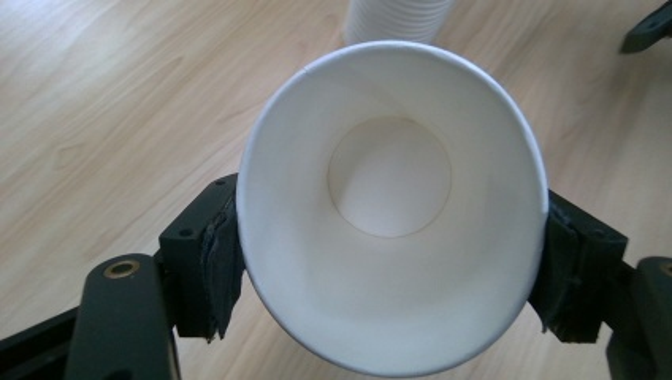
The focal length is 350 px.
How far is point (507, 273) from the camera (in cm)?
8.5
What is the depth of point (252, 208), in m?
0.086
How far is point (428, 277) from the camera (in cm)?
10.1
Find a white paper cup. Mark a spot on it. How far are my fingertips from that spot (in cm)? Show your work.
Where the fingertips would meet: pixel (365, 212), depth ≈ 11.4 cm
White paper cup: pixel (392, 230), depth ≈ 14.2 cm
Ahead = object depth - fingertip depth = 14.2 - 11.4 = 2.8 cm
Right of the fingertips ≈ 1.4 cm
Down from the fingertips ≈ 0.9 cm
Distance = √(ahead² + right² + down²) = √(2.8² + 1.4² + 0.9²) = 3.3 cm
